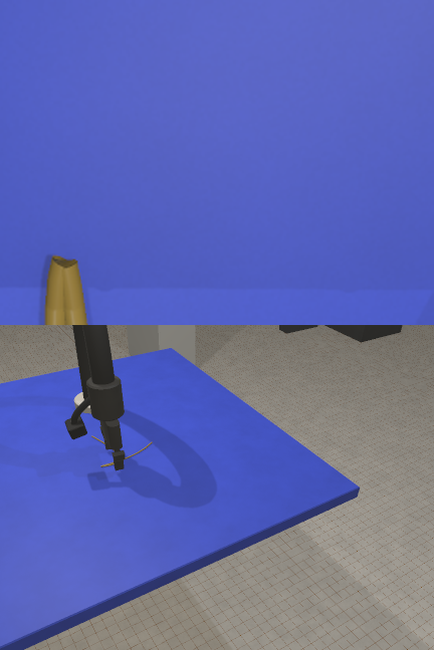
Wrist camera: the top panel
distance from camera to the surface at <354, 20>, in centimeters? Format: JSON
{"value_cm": 8.7}
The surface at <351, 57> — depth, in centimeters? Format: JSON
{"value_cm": 8.8}
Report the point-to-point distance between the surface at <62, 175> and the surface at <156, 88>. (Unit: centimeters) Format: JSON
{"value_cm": 1.8}
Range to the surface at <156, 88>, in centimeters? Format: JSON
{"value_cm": 8.6}
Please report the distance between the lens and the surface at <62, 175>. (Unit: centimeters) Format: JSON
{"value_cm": 8.7}
